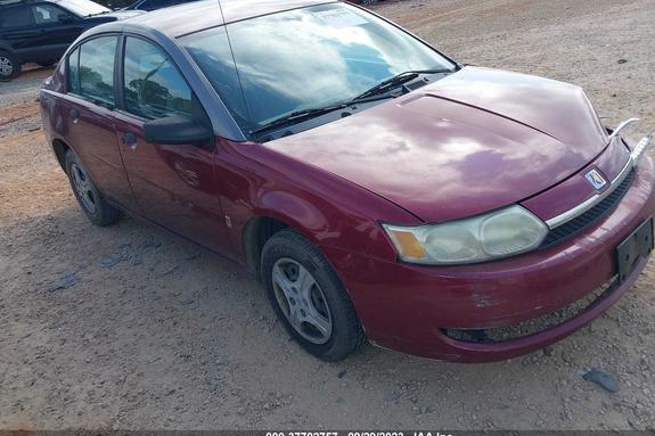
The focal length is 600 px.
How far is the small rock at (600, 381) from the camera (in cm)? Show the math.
Edges: (584, 372), (618, 389)
Actual span ≈ 16.7 cm
Span in pixels = √((618 - 584)² + (389 - 372)²) = 38 px
Distance = focal length · actual span / span in pixels = 600 · 16.7 / 38 = 263.7 cm
